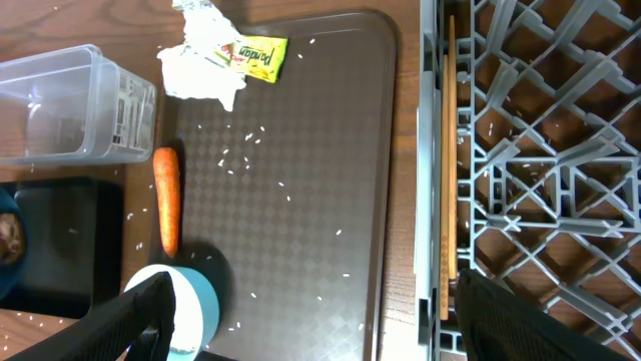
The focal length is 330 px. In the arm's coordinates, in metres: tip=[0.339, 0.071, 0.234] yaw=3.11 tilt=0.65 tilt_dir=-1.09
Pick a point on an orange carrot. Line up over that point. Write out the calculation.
Orange carrot: pixel (165, 158)
Going straight down, the gripper lands at: (405, 244)
Gap right in the image ≈ -0.283 m
Gap up in the image ≈ 0.097 m
Image right, in the arm's axes = (cos(yaw), sin(yaw)) = (cos(3.11), sin(3.11)) = (-1.000, 0.032)
Image up, in the arm's axes = (-sin(yaw), cos(yaw)) = (-0.032, -1.000)
Move = gap right × image right + gap up × image up = -0.283 × (-1.000, 0.032) + 0.097 × (-0.032, -1.000) = (0.280, -0.106) m
New position = tip + move = (0.339, 0.071) + (0.280, -0.106) = (0.619, -0.035) m
Length of the move = √(0.280² + (-0.106)²) = 0.299 m
Lined up already (within 0.02 m)? 0.299 ≥ 0.02, so no
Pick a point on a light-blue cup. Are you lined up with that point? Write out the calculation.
Light-blue cup: pixel (196, 317)
Going straight down, the gripper lands at: (405, 244)
Gap right in the image ≈ -0.211 m
Gap up in the image ≈ -0.080 m
Image right, in the arm's axes = (cos(yaw), sin(yaw)) = (cos(3.11), sin(3.11)) = (-1.000, 0.032)
Image up, in the arm's axes = (-sin(yaw), cos(yaw)) = (-0.032, -1.000)
Move = gap right × image right + gap up × image up = -0.211 × (-1.000, 0.032) + (-0.080) × (-0.032, -1.000) = (0.214, 0.073) m
New position = tip + move = (0.339, 0.071) + (0.214, 0.073) = (0.553, 0.144) m
Length of the move = √(0.214² + 0.073²) = 0.226 m
Lined up (within 0.02 m)? 0.226 ≥ 0.02, so no
